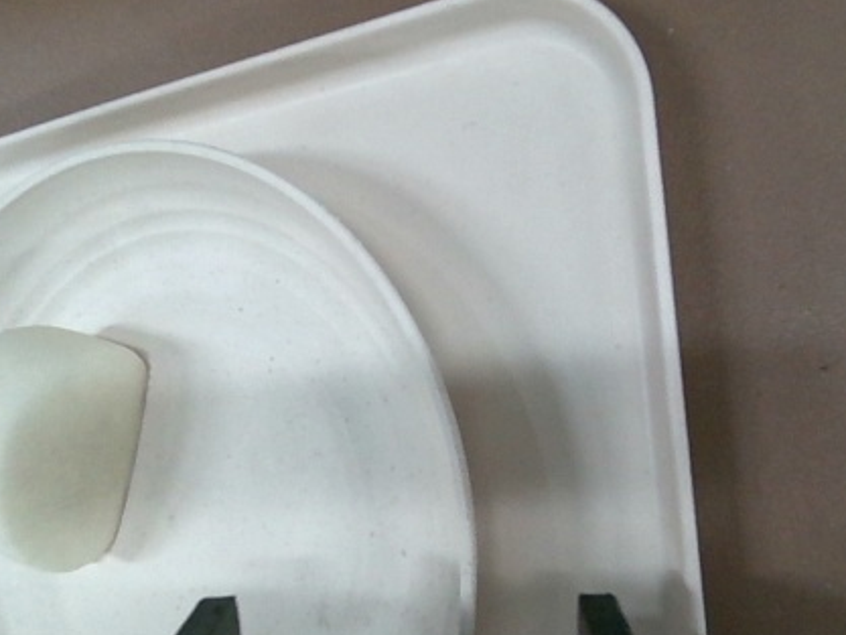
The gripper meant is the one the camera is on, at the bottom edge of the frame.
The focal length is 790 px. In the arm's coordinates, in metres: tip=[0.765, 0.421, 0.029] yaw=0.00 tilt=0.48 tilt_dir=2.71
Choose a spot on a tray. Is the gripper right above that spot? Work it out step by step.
Tray: at (475, 132)
Spot straight below the gripper: (454, 600)
Error right in the image ≈ 0.008 m
Error up in the image ≈ 0.111 m
Image right, in the arm's axes = (cos(yaw), sin(yaw)) = (cos(0.00), sin(0.00)) = (1.000, 0.000)
Image up, in the arm's axes = (-sin(yaw), cos(yaw)) = (0.000, 1.000)
Move = error right * image right + error up * image up = 0.008 * (1.000, 0.000) + 0.111 * (0.000, 1.000) = (0.008, 0.111) m
Target = tip + move = (0.765, 0.421) + (0.008, 0.111) = (0.773, 0.532) m
Distance to move = sqrt(0.008^2 + 0.111^2) = 0.111 m
Lined up (within 0.02 m)? 0.111 >= 0.02, so no
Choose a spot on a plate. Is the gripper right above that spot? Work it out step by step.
Plate: at (299, 487)
Spot straight below the gripper: (454, 600)
Error right in the image ≈ -0.043 m
Error up in the image ≈ 0.025 m
Image right, in the arm's axes = (cos(yaw), sin(yaw)) = (cos(0.00), sin(0.00)) = (1.000, 0.000)
Image up, in the arm's axes = (-sin(yaw), cos(yaw)) = (0.000, 1.000)
Move = error right * image right + error up * image up = -0.043 * (1.000, 0.000) + 0.025 * (0.000, 1.000) = (-0.043, 0.025) m
Target = tip + move = (0.765, 0.421) + (-0.043, 0.025) = (0.722, 0.446) m
Distance to move = sqrt((-0.043)^2 + 0.025^2) = 0.050 m
Lined up (within 0.02 m)? 0.050 >= 0.02, so no
